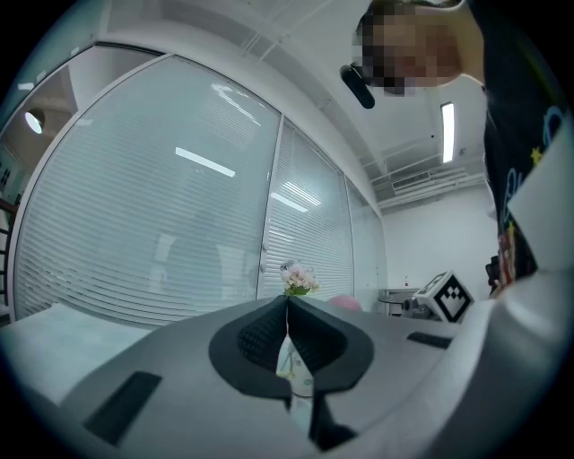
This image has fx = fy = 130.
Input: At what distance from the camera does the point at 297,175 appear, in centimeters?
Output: 95.3 centimeters
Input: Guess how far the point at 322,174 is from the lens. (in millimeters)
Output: 1224 millimeters
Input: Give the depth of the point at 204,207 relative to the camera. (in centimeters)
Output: 50.1 centimeters
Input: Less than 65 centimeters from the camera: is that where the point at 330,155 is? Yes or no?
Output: No
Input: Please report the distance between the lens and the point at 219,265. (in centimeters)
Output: 50.0 centimeters
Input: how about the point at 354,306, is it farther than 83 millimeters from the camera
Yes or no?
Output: Yes
